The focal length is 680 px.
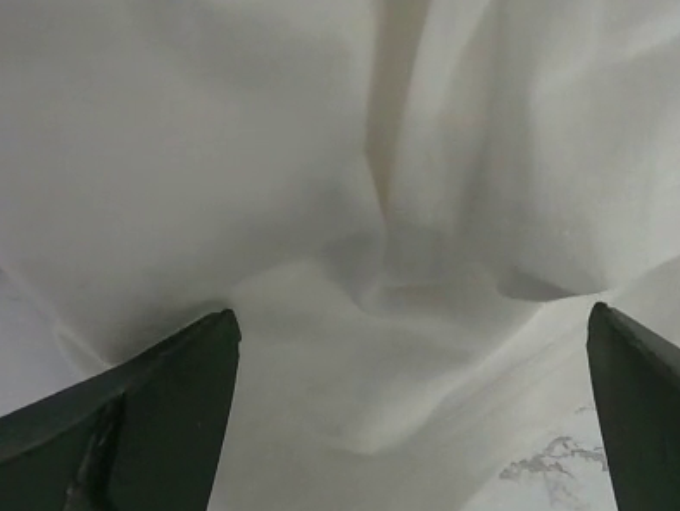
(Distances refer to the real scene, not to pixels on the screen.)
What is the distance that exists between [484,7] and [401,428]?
0.104 meters

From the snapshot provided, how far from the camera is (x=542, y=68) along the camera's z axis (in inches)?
5.10

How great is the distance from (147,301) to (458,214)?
6.8 centimetres

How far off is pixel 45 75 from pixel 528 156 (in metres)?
0.092

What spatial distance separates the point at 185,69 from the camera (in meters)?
0.129

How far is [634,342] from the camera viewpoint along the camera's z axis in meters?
0.114

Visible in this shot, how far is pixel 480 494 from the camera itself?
0.195 m

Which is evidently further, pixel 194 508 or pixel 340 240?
pixel 340 240

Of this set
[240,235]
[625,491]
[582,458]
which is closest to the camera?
[625,491]

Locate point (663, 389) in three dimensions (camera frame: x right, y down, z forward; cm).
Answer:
(4.9, 2.0, 9.8)

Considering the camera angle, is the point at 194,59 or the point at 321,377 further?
the point at 321,377

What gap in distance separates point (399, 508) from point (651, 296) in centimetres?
8.9

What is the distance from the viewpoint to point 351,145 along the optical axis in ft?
0.456

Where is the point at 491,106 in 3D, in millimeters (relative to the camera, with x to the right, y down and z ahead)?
(31, -30, 135)

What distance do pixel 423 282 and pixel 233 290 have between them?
1.67 inches

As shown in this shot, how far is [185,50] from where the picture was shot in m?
0.127

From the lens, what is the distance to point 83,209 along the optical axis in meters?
0.136

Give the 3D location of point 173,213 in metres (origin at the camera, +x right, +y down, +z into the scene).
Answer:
(-0.033, -0.008, 0.139)

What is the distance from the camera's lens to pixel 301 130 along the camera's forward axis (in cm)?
13.6

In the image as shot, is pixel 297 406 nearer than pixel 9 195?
No

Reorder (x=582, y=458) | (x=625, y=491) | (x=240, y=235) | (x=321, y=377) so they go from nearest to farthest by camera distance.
(x=625, y=491), (x=240, y=235), (x=321, y=377), (x=582, y=458)

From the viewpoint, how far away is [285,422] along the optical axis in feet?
0.550

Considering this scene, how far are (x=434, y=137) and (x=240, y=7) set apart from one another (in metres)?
0.045
